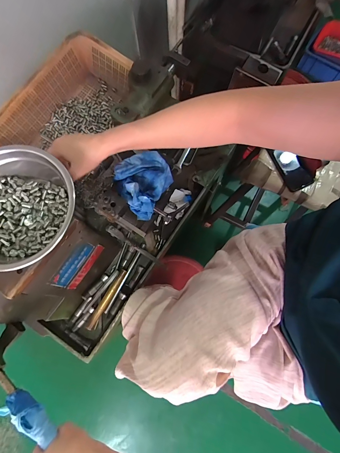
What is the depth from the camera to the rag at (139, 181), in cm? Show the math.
Edge pixels: (116, 165), (151, 218)
Real span parallel to the image plane ≈ 11.6 cm
Span in pixels = √((151 − 116)² + (218 − 165)²) = 64 px
Focal length ≈ 240 px
Depth = focal length × real span / span in pixels = 240 × 11.6 / 64 = 43.5 cm
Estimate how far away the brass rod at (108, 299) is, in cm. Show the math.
Edge pixels: (125, 270), (87, 330)
Real span parallel to the image plane ≈ 17.4 cm
Span in pixels = √((125 − 87)² + (330 − 270)²) = 71 px
Depth = focal length × real span / span in pixels = 240 × 17.4 / 71 = 58.8 cm
